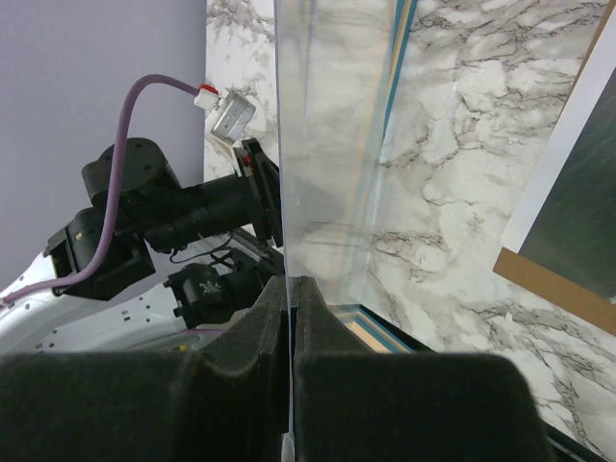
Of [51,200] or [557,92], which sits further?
[51,200]

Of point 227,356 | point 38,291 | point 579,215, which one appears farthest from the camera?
point 38,291

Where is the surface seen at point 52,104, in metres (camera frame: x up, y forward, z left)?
(0.211, 0.614, 0.424)

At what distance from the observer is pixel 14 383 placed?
32 millimetres

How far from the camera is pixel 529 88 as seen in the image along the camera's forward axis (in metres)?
0.284

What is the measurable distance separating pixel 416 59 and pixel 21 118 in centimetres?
61.1

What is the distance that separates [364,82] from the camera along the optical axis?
0.393 meters

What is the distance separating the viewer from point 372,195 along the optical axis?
42.5 centimetres

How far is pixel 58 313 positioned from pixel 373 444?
0.431 meters

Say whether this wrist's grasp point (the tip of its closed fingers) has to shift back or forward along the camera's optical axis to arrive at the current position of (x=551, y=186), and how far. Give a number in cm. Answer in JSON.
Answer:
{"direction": "forward", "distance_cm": 12.8}

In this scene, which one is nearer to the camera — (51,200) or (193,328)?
(193,328)

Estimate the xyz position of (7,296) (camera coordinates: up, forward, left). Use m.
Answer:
(-0.063, 0.366, 0.297)

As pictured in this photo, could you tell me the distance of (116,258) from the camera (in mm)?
354

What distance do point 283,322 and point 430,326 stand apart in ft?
1.074

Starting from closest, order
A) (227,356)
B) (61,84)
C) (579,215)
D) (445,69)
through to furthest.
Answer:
(227,356)
(579,215)
(445,69)
(61,84)

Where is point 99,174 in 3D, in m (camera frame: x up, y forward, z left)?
(0.048, 0.306, 0.172)

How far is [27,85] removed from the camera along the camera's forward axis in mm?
587

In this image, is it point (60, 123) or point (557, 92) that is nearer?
point (557, 92)

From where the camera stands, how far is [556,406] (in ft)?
0.986

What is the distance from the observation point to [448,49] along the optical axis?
33.0cm

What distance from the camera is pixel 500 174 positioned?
310 mm

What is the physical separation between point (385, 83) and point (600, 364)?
1.001 feet

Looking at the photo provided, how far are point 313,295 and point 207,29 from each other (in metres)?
0.694

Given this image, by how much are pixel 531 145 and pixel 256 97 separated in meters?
0.406

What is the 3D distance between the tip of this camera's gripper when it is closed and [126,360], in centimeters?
11.6

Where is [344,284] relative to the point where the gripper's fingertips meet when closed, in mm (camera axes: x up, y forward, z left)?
(-43, 311, -47)

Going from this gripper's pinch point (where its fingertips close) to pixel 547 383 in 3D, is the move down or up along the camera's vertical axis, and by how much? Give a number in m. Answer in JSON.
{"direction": "down", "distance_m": 0.103}
